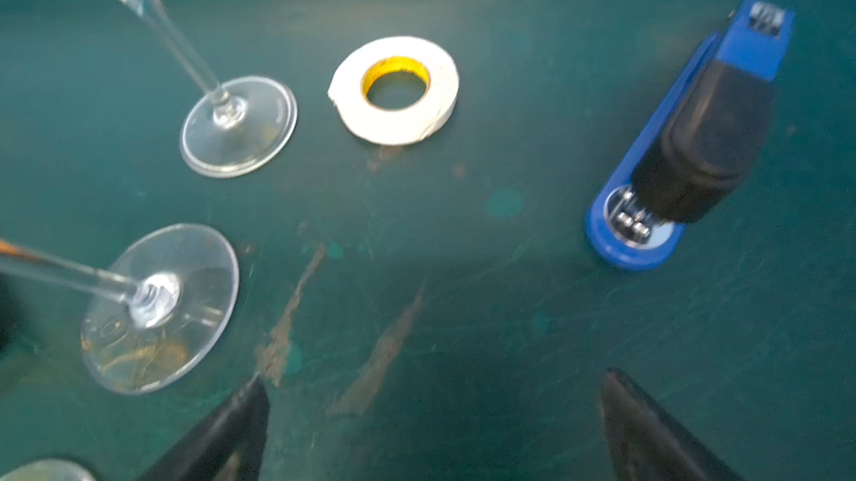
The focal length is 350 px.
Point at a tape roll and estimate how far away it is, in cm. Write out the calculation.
Location: (397, 53)
Edges: (342, 121), (452, 59)
Apparent size = sqrt((452 - 342)**2 + (121 - 59)**2) = 126 px
True size ~ 7.3 cm
Distance from the camera = focal length * true size / apparent size = 350 * 7.3 / 126 = 20.3 cm
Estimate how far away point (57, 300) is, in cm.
16.7
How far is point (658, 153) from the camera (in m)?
0.120
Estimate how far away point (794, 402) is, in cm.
12.9
